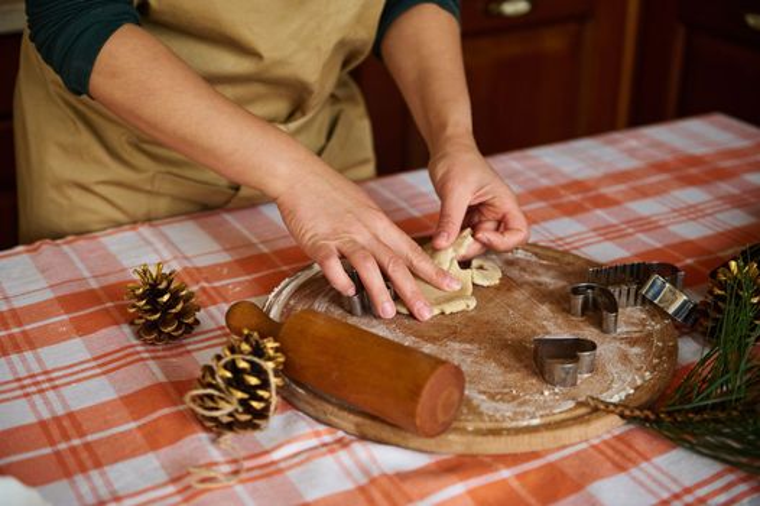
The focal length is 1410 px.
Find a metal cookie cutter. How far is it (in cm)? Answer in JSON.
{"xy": [633, 279], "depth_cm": 129.9}
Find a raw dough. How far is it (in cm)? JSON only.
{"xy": [464, 275], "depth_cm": 127.7}
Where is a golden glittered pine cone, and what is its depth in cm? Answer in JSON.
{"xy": [239, 385], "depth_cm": 109.1}
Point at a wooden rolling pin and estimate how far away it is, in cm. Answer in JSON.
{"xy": [360, 367], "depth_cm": 109.2}
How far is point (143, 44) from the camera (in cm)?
130.1
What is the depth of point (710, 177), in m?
1.59
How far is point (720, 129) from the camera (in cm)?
173.8
